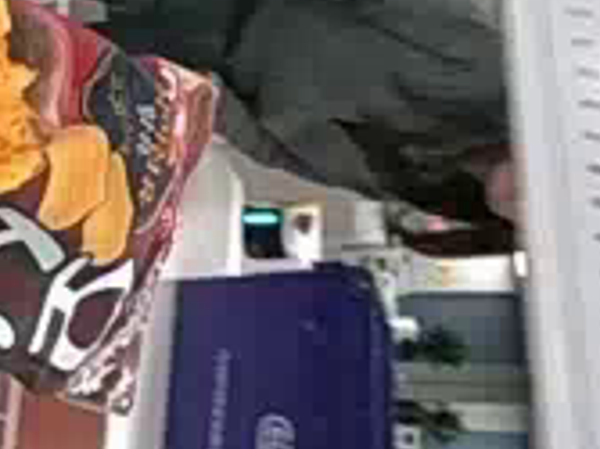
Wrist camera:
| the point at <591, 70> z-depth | 383 millimeters |
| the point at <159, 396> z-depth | 1231 millimeters |
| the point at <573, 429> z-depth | 340 millimeters |
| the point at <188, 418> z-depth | 1224 millimeters |
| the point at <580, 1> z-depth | 393 millimeters |
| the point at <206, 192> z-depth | 1505 millimeters |
